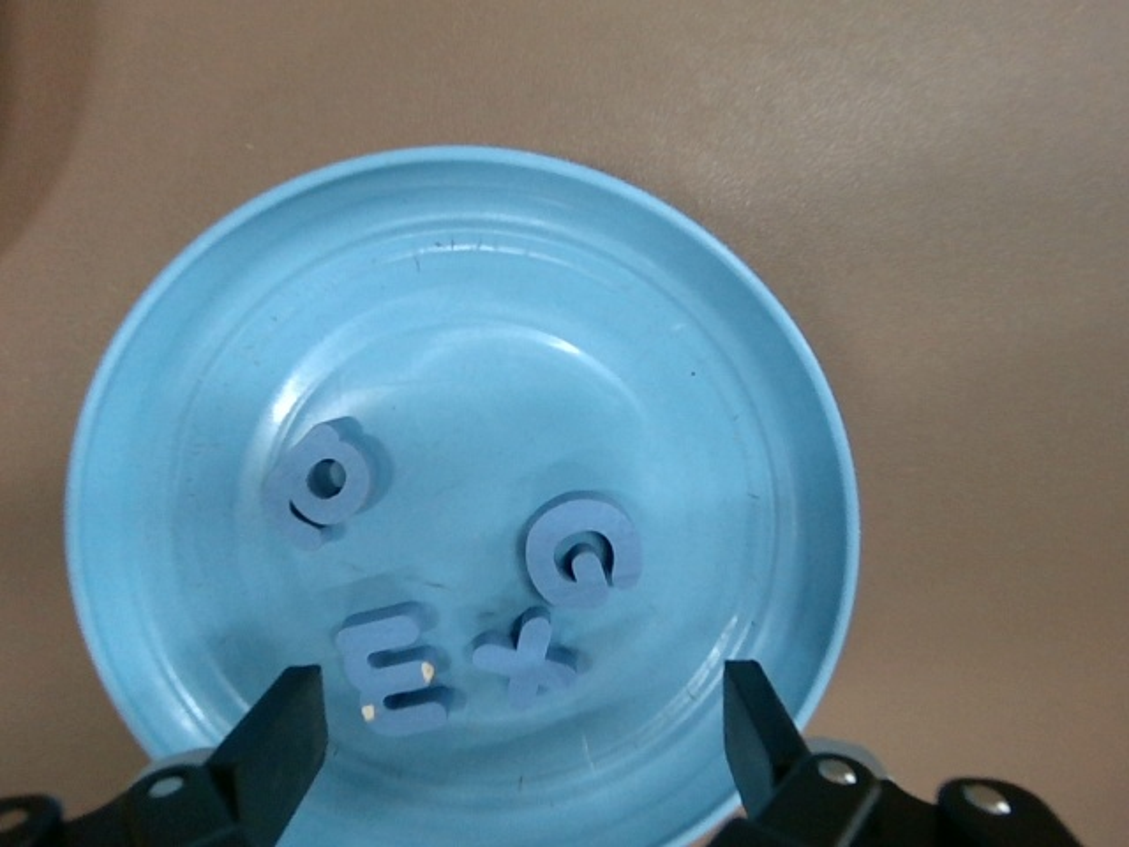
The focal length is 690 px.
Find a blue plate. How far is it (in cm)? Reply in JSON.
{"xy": [531, 336], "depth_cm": 18.3}
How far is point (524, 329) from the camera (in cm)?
18.2
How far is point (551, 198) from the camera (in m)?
0.164
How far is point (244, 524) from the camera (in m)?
0.187
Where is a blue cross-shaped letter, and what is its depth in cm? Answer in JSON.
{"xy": [535, 666], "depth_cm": 19.5}
